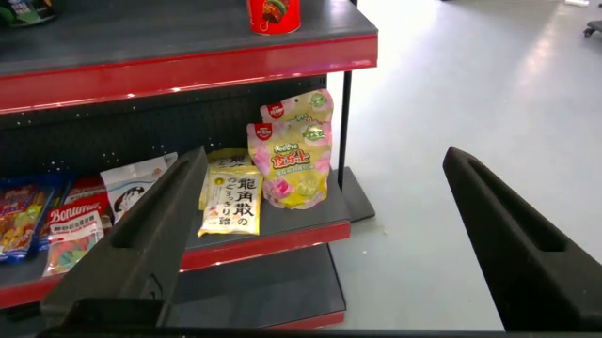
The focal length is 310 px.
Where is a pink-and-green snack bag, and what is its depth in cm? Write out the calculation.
Pixel: (289, 145)
Endpoints: (258, 167), (330, 164)
Size in the image = √((330 - 258)² + (167 - 164)²) = 72 px
Actual size ≈ 15.0 cm
Depth = focal length · actual size / size in the image = 310 · 15.0 / 72 = 64.6 cm
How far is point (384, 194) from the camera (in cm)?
139.2
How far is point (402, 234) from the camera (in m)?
1.260
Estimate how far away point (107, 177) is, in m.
0.711
